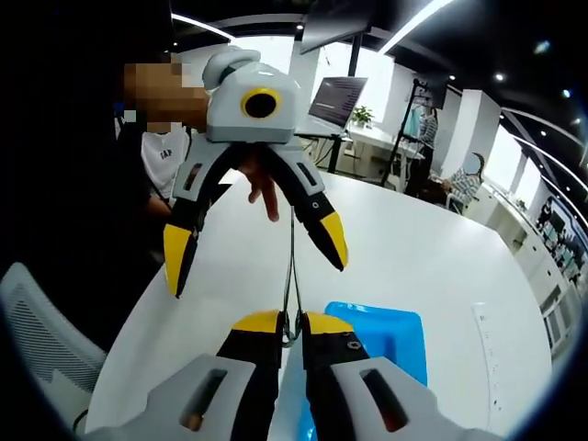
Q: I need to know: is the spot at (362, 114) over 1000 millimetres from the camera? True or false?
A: true
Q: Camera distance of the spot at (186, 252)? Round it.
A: ~12 centimetres
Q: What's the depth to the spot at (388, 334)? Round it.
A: ~20 centimetres
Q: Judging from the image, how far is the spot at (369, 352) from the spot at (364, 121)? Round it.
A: ~304 centimetres
